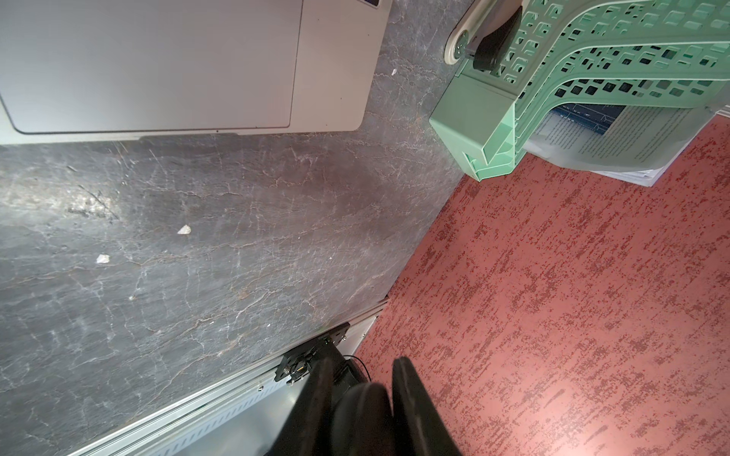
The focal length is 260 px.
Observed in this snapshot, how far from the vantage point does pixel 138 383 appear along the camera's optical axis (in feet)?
0.828

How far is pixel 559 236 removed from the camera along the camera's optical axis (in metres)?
0.595

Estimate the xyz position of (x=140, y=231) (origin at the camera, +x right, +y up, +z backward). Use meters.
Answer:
(-0.154, -0.003, -0.177)

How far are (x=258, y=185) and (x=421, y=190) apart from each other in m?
0.353

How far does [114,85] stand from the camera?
12.5 centimetres

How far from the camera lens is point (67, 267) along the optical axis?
15.8 cm

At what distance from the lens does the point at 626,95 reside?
1.476 feet

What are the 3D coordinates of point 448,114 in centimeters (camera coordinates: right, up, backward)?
(12.2, 14.7, -36.2)

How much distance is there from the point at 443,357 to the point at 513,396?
0.588 ft

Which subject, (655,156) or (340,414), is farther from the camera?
(655,156)

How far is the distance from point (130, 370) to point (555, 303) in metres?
0.760

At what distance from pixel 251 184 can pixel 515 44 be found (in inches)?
14.14

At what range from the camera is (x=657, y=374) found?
51.8 cm

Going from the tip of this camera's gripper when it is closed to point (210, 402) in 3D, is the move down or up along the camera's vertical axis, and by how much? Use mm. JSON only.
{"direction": "down", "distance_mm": 189}

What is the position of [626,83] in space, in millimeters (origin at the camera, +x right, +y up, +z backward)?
(463, 235, -448)

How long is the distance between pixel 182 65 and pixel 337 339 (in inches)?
22.92

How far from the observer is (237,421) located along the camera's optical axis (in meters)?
0.476

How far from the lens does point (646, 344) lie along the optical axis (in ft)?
1.725

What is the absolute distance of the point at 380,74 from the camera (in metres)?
0.257

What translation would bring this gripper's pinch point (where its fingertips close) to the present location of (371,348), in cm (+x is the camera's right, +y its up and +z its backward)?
(2.9, -32.6, -74.4)

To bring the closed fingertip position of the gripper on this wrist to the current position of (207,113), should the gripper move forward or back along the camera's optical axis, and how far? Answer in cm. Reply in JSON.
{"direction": "forward", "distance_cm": 6.5}

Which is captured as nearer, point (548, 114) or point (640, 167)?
point (640, 167)

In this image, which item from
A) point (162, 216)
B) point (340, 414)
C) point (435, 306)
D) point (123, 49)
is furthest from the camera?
point (435, 306)

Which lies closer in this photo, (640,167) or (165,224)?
(165,224)

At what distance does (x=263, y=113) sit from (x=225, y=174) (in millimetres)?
53

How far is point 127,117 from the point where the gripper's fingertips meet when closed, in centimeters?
16.7

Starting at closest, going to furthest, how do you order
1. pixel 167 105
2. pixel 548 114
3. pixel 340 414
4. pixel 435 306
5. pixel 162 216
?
pixel 340 414 < pixel 167 105 < pixel 162 216 < pixel 548 114 < pixel 435 306
